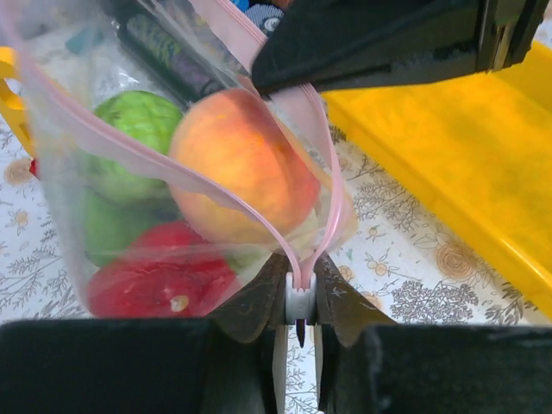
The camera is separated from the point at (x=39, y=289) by 39 centimeters.
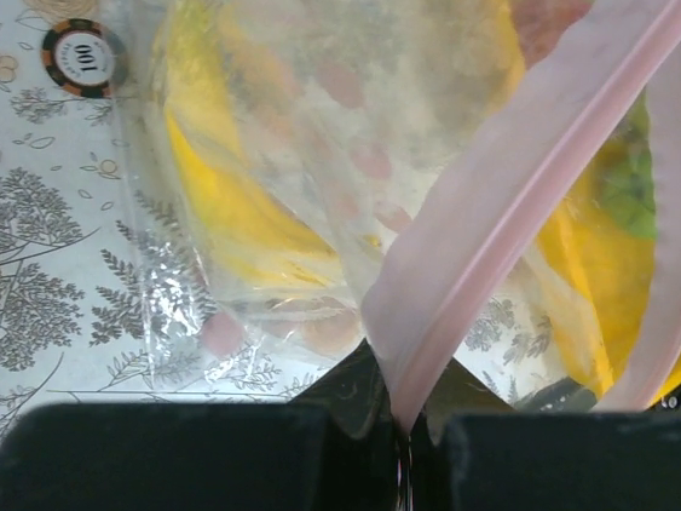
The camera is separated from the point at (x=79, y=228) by 30 centimeters.
